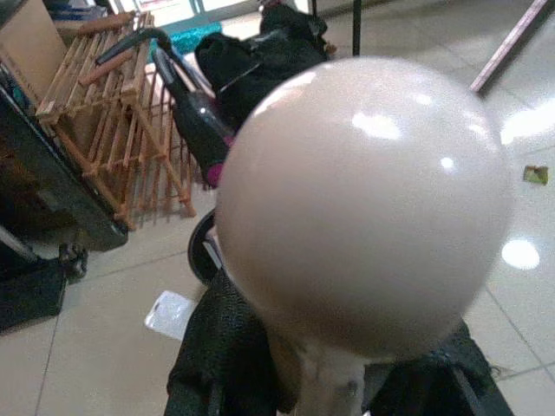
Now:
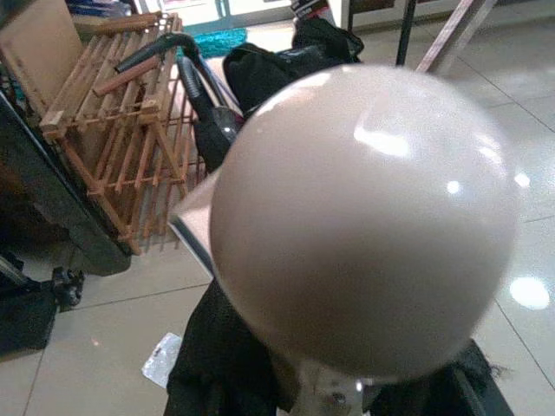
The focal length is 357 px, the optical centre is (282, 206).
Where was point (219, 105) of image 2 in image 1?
[194, 89]
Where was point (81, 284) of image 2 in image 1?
[86, 259]
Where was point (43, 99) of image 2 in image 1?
[36, 94]
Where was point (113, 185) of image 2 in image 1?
[104, 166]
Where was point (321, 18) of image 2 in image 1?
[284, 5]
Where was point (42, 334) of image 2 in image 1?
[56, 303]
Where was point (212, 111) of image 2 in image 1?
[187, 95]
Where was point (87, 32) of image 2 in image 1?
[69, 36]
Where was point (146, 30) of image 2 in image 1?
[122, 28]
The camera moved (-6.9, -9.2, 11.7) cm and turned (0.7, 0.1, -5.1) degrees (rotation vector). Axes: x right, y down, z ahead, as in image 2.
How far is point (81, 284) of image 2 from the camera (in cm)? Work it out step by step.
Match in image 1: (86, 259)
Lens distortion: small
Without the rotation = (86, 259) rotated by (-0.7, -0.1, 5.1) degrees = (81, 246)
Disparity in y = 246 − 284 = -38 px
Pixels from centre = 246 − 206 = 40 px
Depth = (focal length × move down − pixels from centre × move ahead) / disparity = (357 × (-9.2) − 40 × 11.7) / (-38) = (-3284.4 − 468) / (-38) = -3752.4 / (-38) = 98.7 cm
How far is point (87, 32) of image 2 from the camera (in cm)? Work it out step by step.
Match in image 1: (69, 36)
Lens distortion: small
Without the rotation = (69, 36) rotated by (-0.7, -0.1, 5.1) degrees = (85, 23)
Disparity in y = 23 − 32 = -9 px, too small to triangulate
Estimated depth ≈ 110.8 cm
